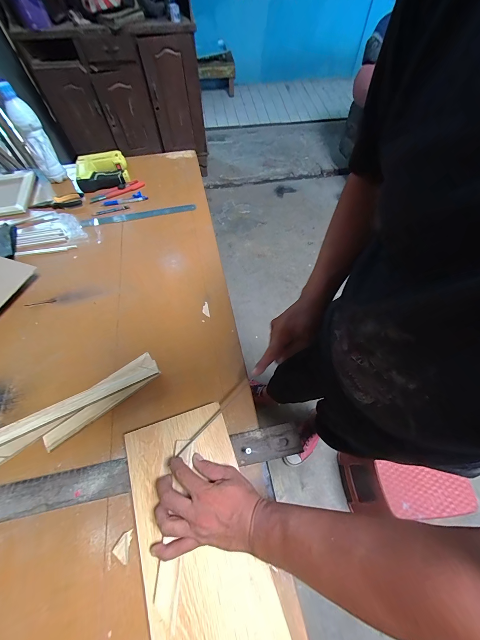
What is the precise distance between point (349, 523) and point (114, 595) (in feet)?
1.08

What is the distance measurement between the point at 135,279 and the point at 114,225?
241 mm

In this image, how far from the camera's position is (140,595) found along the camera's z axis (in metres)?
0.33

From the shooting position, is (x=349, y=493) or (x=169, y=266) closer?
(x=169, y=266)

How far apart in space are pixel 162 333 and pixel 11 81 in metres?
2.01

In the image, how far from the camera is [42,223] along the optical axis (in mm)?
712

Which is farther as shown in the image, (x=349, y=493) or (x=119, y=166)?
(x=349, y=493)

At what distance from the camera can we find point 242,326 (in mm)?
1410

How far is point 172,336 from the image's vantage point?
1.757 ft

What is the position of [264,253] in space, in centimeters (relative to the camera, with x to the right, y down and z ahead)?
(16.7, -45.2, 174.0)

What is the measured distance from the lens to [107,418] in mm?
444

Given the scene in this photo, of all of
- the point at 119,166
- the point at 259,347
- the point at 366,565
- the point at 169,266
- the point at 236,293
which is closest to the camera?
the point at 366,565

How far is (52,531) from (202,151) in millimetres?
2410

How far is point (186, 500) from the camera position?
32.7 cm

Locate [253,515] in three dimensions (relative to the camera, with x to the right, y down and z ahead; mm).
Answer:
(17, 243, 316)

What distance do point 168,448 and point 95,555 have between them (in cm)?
16.1

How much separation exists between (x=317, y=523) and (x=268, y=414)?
3.026 feet

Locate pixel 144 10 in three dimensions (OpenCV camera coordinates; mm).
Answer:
(-522, -1693, 1395)

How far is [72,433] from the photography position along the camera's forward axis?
0.43m

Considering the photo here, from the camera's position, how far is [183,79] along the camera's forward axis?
1.68 metres

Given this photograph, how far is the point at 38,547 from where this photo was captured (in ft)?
1.16

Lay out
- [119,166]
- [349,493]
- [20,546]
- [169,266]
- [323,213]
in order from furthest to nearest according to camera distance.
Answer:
1. [323,213]
2. [349,493]
3. [119,166]
4. [169,266]
5. [20,546]
